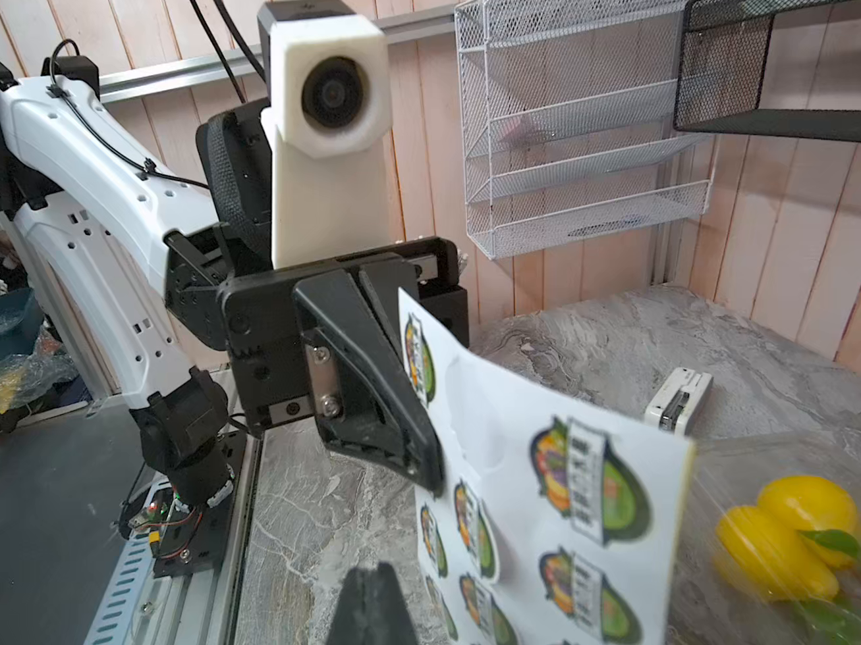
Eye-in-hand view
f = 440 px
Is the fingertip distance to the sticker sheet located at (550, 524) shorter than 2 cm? No.
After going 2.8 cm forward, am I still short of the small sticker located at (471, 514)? No.
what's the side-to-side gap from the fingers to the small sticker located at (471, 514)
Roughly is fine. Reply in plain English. With respect to the gripper tips, the lateral displacement of the small sticker located at (471, 514) is 2 cm right.
